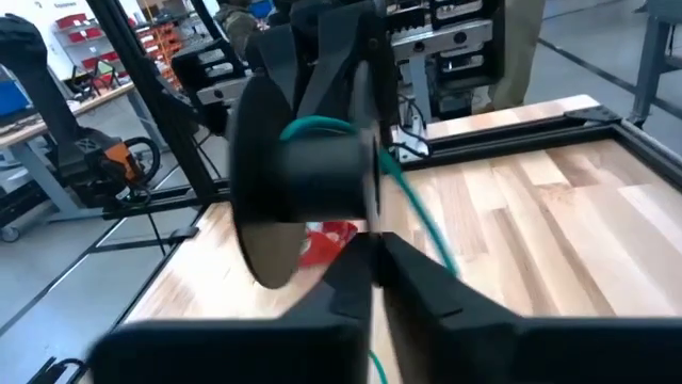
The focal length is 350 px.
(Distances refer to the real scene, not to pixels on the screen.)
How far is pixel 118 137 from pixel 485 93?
3.229 meters

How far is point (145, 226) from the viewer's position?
2.547 meters

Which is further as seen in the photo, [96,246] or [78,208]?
[78,208]

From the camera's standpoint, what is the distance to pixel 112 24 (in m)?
0.537

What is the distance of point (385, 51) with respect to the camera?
17.2 centimetres

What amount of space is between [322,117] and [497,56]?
0.362ft

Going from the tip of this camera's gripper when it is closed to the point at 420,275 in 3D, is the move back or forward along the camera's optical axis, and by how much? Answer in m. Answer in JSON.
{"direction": "back", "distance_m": 0.034}

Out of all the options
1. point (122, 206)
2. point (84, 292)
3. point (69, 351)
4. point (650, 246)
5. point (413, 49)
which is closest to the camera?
point (413, 49)

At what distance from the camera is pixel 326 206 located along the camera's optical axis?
0.342 feet

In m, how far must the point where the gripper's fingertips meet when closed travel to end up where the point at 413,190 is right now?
0.467

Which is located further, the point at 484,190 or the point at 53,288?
the point at 53,288

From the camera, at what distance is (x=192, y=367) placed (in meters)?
0.035

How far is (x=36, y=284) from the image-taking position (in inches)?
87.70

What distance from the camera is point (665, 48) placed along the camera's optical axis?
153.6 centimetres

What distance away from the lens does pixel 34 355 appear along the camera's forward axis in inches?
66.42

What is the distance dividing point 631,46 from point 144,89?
12.185 ft

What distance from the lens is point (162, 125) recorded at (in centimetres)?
62.7

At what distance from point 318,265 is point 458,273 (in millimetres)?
179

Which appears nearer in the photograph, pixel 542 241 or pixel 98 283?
pixel 542 241

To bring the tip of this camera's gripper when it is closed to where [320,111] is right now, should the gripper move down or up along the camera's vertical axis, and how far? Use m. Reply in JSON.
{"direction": "up", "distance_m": 0.050}

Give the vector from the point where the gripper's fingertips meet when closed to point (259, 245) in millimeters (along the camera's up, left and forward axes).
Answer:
(2, 34, -9)

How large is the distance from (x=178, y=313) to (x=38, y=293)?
94.00 inches

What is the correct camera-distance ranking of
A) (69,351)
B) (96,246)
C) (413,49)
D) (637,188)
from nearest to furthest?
(413,49) < (637,188) < (69,351) < (96,246)

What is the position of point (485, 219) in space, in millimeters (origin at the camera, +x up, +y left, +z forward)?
(-41, -196, 464)

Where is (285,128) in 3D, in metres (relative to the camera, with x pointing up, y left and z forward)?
(0.022, 0.020, 0.124)

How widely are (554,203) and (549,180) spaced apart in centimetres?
5.3

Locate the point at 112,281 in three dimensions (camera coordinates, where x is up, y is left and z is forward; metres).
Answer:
(-0.554, 1.367, 2.057)
